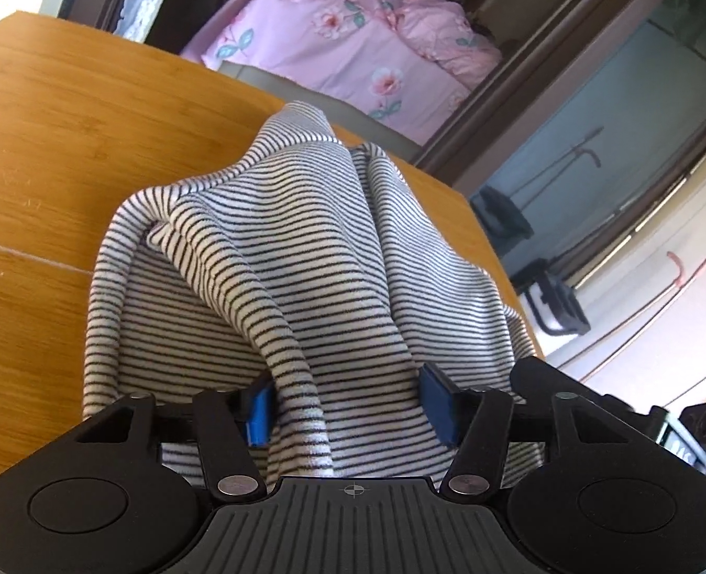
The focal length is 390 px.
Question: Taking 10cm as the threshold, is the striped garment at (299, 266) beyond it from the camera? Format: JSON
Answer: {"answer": true}

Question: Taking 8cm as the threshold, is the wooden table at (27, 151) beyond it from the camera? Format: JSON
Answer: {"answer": true}

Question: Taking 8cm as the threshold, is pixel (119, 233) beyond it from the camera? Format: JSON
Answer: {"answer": true}

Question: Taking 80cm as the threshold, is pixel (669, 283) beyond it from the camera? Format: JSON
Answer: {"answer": true}

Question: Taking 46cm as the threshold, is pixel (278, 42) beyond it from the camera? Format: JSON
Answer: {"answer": true}

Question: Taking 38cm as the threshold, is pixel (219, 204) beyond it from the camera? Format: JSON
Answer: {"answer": false}

